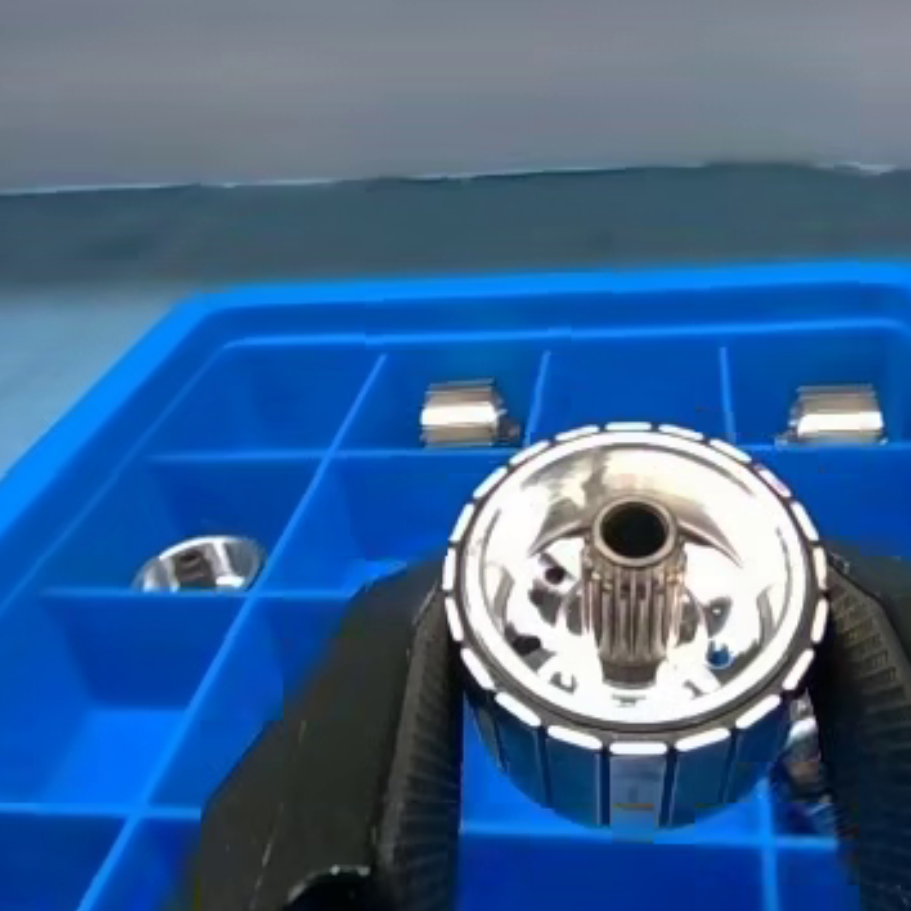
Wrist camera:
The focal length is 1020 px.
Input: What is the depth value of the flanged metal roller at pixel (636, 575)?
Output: about 8.6 centimetres
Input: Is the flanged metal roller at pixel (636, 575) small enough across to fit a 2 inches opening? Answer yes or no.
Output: yes
